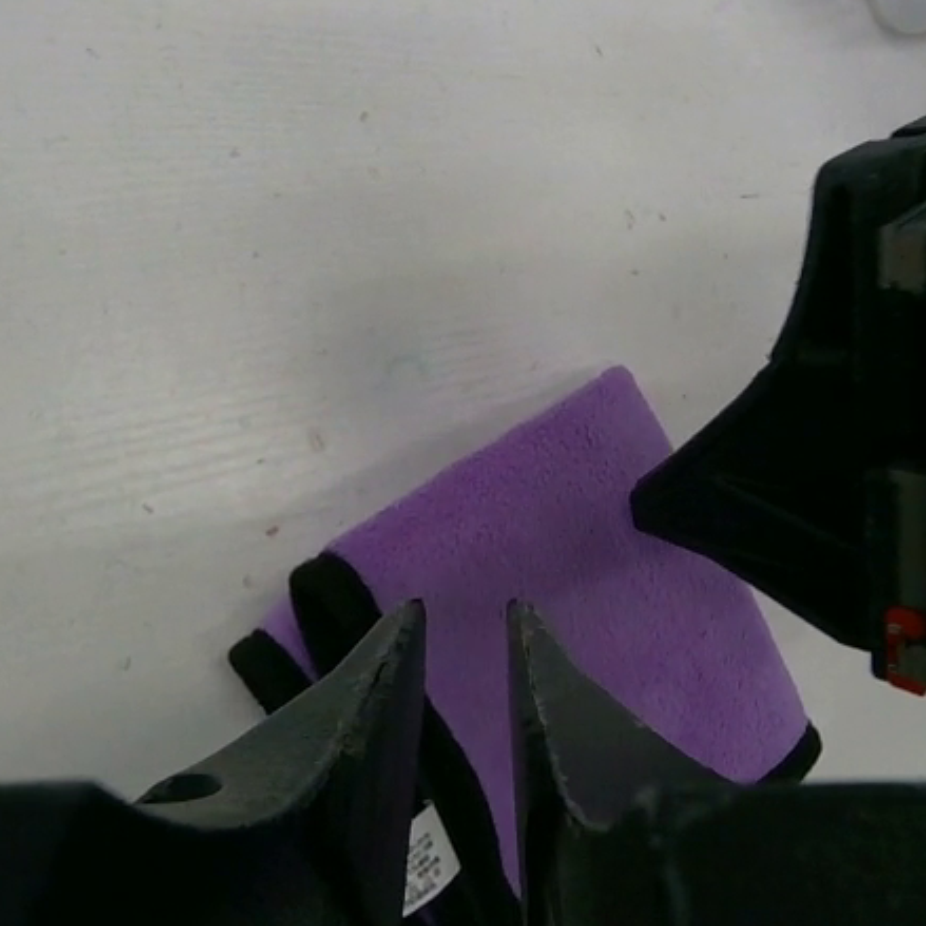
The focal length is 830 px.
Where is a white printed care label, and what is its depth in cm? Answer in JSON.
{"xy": [431, 859], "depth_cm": 21.4}
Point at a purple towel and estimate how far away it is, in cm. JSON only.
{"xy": [526, 522], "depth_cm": 23.0}
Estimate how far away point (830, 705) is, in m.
0.314
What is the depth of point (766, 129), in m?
0.337
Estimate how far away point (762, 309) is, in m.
0.323
